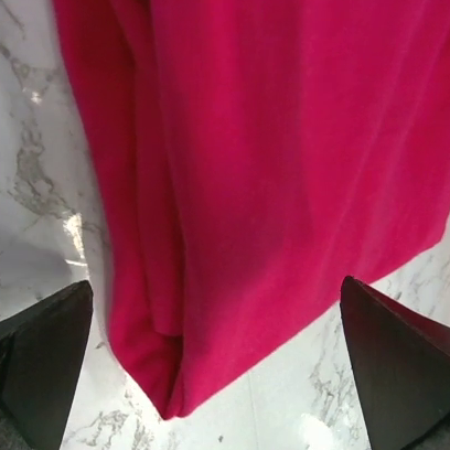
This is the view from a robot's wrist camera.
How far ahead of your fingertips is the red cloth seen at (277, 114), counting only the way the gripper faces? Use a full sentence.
Along the gripper's pointing direction, the red cloth lies ahead of the fingertips by 31 millimeters.
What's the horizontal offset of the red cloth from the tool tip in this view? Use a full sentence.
The left/right gap between the gripper fingers and the red cloth measures 19 millimeters right.
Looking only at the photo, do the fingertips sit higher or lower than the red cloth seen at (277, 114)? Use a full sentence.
The fingertips are lower in the photo.
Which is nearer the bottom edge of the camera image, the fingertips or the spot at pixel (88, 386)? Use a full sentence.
The spot at pixel (88, 386) is nearer the bottom of the camera image than the fingertips.
